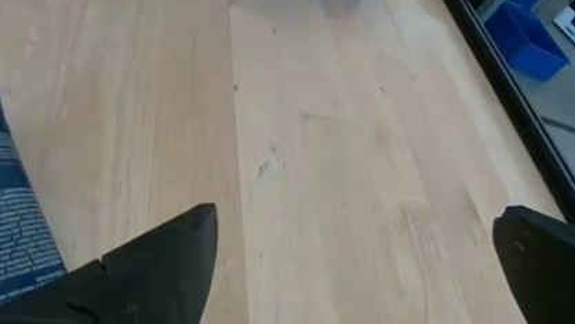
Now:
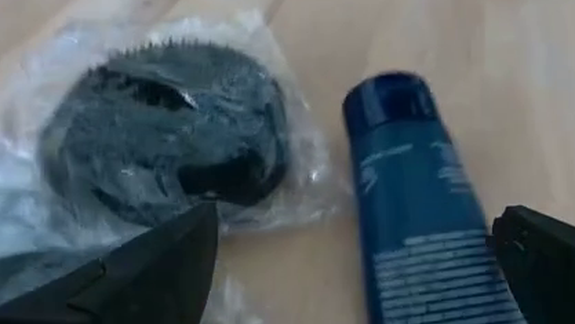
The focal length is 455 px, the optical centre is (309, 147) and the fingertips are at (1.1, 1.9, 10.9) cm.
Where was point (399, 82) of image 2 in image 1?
out of view
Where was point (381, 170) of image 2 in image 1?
out of view
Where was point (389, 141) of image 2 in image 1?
out of view
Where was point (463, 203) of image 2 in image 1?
[6, 173]
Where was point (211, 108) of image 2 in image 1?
out of view
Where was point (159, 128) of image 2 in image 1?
out of view
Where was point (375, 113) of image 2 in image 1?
out of view
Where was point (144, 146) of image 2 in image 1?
out of view
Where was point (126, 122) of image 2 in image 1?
out of view
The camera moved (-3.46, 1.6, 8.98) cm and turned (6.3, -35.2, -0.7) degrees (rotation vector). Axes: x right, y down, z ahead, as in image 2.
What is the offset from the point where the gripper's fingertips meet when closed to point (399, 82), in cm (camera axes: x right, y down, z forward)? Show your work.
Same point in image 1: out of view, so can't triangulate
Estimated depth ≈ 13.2 cm
Right of the camera = (x - centre x) × depth / focal length = (399 - 309) × 13.2 / 455 = 2.6 cm
Down from the camera = (y - centre y) × depth / focal length = (82 - 147) × 13.2 / 455 = -1.9 cm
From the fingertips = (right, down, depth) - fingertips = (2.6, -1.9, 13.2) - (1.1, 1.9, 10.9) = (1.5, -3.8, 2.3) cm
Would the fingertips close on that exact spot? no
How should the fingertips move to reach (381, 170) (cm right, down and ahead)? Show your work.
Same point in image 1: out of view, so can't triangulate
Estimated depth ≈ 11.5 cm
Right of the camera = (x - centre x) × depth / focal length = (381 - 309) × 11.5 / 455 = 1.8 cm
Down from the camera = (y - centre y) × depth / focal length = (170 - 147) × 11.5 / 455 = 0.6 cm
From the fingertips = (right, down, depth) - fingertips = (1.8, 0.6, 11.5) - (1.1, 1.9, 10.9) = (0.7, -1.3, 0.6) cm
Would the fingertips close on that exact spot? maybe
